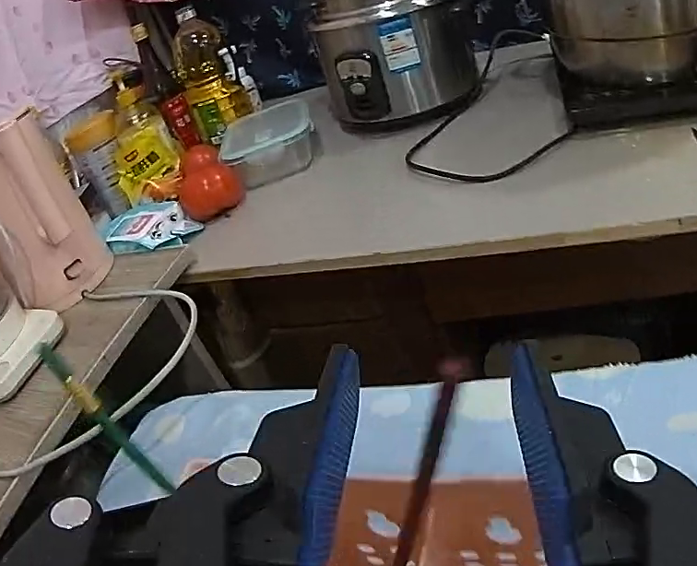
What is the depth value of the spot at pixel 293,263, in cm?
Around 64.6 centimetres
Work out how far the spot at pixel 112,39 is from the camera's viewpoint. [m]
Around 1.007 metres
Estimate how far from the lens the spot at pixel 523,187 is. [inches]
Around 23.9 inches
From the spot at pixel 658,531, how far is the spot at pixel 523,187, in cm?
Around 58.4 centimetres
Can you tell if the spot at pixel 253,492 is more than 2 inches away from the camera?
Yep
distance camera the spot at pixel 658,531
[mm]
Around 61 millimetres
